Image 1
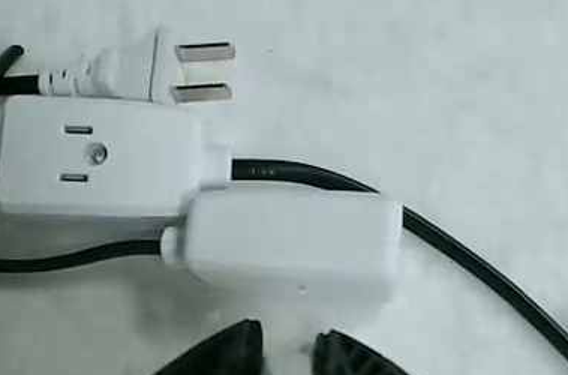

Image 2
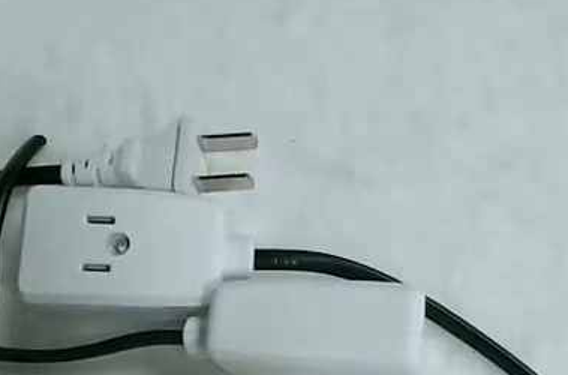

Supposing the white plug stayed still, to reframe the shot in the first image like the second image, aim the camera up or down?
up
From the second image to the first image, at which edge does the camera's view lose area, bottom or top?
top
